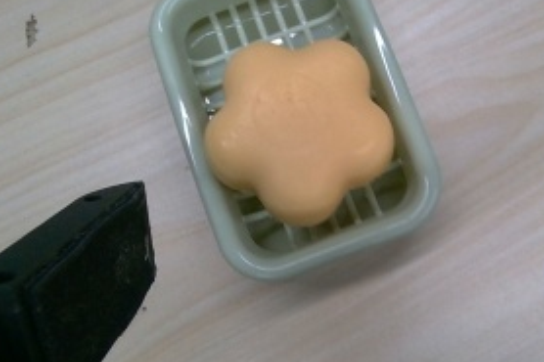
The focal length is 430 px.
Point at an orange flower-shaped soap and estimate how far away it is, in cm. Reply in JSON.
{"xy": [300, 134], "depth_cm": 14.3}
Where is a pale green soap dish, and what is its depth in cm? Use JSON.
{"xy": [415, 159], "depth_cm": 15.5}
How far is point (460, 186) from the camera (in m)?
0.18
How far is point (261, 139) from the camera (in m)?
0.14
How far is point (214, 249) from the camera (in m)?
0.18
